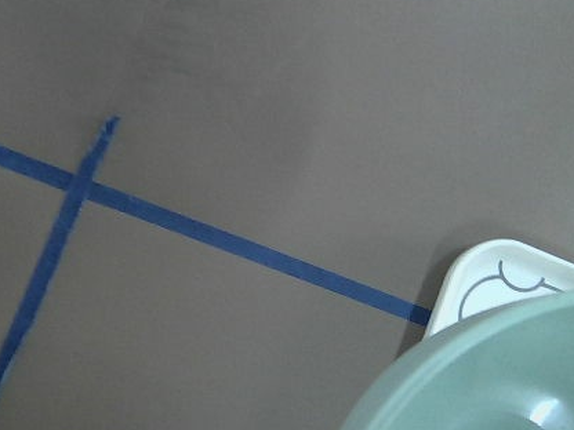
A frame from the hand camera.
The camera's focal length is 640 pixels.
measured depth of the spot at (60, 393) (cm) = 32.0
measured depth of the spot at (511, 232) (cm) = 38.0
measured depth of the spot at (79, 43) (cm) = 32.4
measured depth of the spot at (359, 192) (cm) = 35.8
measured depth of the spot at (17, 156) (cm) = 31.6
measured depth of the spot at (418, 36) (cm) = 36.8
